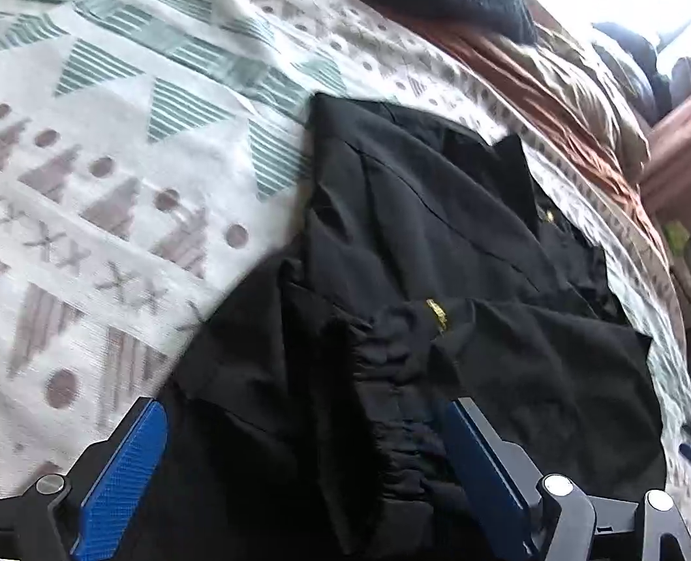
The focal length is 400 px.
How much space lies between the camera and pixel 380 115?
1.123 ft

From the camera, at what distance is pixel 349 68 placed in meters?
0.405

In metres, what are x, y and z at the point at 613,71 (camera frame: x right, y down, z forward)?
(1.125, -0.851, 1.208)

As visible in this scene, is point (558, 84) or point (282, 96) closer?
point (282, 96)

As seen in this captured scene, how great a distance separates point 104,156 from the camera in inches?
7.80

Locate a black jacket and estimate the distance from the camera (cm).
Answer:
(429, 256), 27.4 cm

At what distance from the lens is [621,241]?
2.093 ft

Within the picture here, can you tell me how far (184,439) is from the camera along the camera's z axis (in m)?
0.141

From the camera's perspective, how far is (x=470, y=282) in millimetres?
291

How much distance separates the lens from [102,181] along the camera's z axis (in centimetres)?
19.0

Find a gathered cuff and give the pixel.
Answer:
[389,412]

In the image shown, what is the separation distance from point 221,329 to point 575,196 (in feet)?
2.083

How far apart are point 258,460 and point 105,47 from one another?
0.315 meters

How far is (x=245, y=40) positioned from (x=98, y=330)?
0.990 feet

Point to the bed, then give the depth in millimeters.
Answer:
[4, 203], 149 millimeters

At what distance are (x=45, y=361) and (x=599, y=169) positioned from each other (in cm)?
95.6

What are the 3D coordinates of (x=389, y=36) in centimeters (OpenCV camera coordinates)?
(7.0, -33.8, 48.2)

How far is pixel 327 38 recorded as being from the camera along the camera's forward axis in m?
0.417

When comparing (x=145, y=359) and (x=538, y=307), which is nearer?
(x=145, y=359)

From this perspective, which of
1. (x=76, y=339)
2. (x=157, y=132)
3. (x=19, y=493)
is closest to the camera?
(x=19, y=493)
